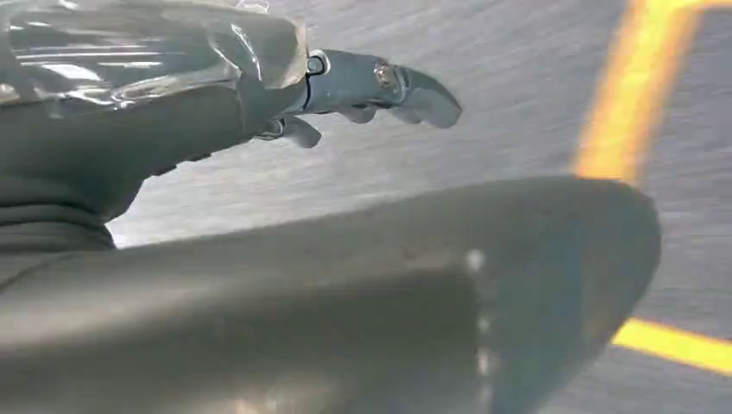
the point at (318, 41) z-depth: 53.3 centimeters
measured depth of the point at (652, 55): 41.0 centimeters
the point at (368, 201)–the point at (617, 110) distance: 32.4 centimeters
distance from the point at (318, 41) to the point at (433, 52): 16.7 centimeters
